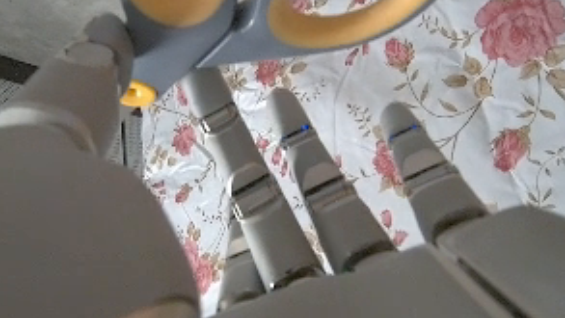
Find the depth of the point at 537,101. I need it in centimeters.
~48.2 cm.
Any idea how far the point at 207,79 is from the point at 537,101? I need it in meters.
~0.444 m.
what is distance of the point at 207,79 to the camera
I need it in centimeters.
~14.7 cm.
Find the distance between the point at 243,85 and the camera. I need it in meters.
~0.707 m.
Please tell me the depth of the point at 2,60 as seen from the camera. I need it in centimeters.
~131.2 cm.
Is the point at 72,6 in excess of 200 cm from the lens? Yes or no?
No.
